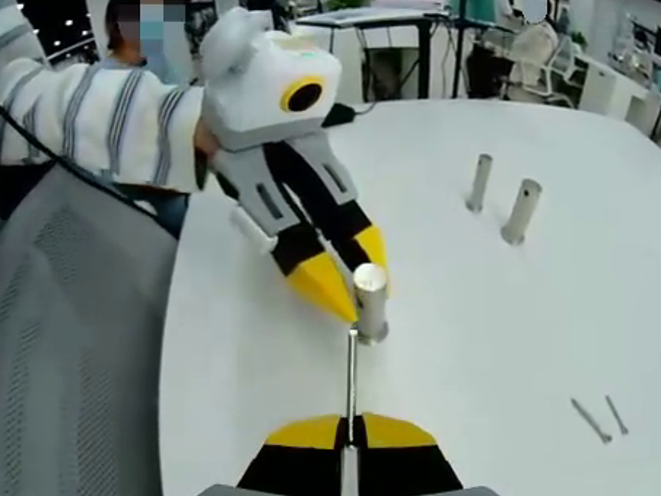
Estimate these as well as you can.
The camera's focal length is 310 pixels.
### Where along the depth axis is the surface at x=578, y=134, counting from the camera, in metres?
About 0.445 metres.

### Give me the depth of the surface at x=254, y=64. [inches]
It's roughly 5.4 inches from the lens.

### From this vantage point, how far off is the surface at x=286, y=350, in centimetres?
It's 21.1 centimetres away.

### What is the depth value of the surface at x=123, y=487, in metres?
Around 0.133 metres.

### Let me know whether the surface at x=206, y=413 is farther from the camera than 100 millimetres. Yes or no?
yes

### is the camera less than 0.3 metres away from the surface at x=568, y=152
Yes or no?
no

